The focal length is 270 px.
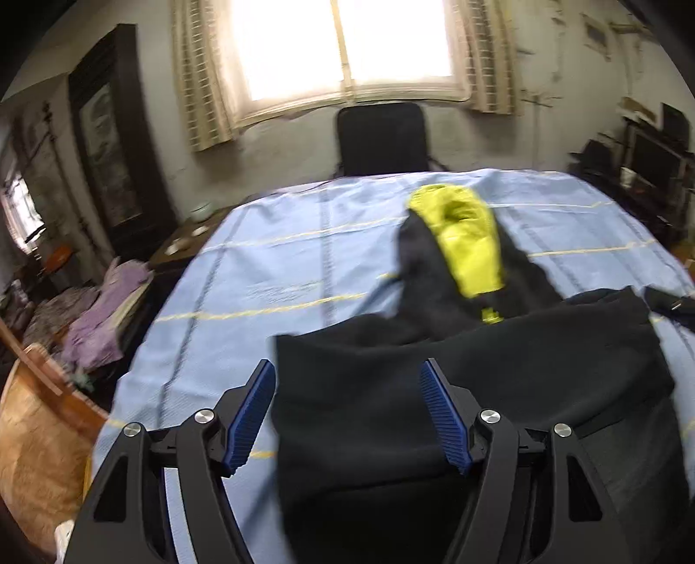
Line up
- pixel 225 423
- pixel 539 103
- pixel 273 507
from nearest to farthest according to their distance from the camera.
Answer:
pixel 225 423 < pixel 273 507 < pixel 539 103

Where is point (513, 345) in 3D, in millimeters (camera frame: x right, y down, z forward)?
(127, 39, 175)

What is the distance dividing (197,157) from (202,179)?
0.136 meters

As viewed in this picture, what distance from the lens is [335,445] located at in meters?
0.143

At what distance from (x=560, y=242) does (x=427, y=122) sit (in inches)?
40.68

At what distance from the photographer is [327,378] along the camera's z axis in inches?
6.97

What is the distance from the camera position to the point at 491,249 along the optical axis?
0.255 meters

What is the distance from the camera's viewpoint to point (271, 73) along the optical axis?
2.992 feet

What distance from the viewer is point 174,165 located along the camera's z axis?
1139 mm

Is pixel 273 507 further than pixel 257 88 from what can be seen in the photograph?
No

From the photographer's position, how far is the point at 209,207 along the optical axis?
4.106ft

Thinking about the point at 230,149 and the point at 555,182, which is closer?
the point at 555,182

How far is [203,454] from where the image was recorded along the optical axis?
55 mm

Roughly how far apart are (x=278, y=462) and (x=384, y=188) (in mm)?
464

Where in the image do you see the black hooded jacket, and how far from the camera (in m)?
[521, 368], 0.163 m

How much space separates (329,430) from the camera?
0.154m

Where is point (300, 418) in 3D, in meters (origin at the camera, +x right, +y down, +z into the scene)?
(-0.032, 0.080, 0.160)

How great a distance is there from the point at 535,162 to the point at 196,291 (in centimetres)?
156.5
